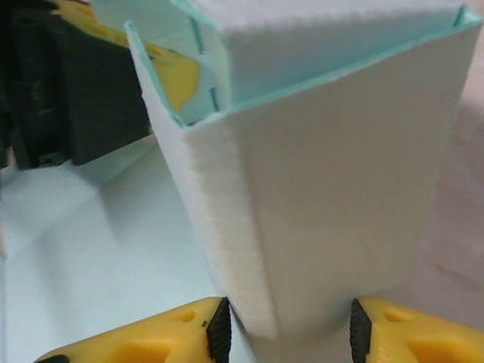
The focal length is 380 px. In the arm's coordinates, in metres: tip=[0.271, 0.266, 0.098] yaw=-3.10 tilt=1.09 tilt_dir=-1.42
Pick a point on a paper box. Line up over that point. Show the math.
Paper box: pixel (304, 161)
Spot straight below the gripper: (291, 316)
Gap right in the picture ~ 0.012 m
Gap up in the picture ~ 0.014 m
Picture right, in the arm's axes = (cos(yaw), sin(yaw)) = (cos(-3.10), sin(-3.10)) = (-0.999, -0.042)
Picture up, in the arm's axes = (-sin(yaw), cos(yaw)) = (0.042, -0.999)
Move = gap right * picture right + gap up * picture up = 0.012 * (-0.999, -0.042) + 0.014 * (0.042, -0.999) = (-0.011, -0.014) m
New position = tip + move = (0.271, 0.266) + (-0.011, -0.014) = (0.260, 0.252) m
Length of the move = sqrt((-0.011)**2 + (-0.014)**2) = 0.018 m
Already lined up (within 0.02 m)? 0.018 < 0.02, so yes
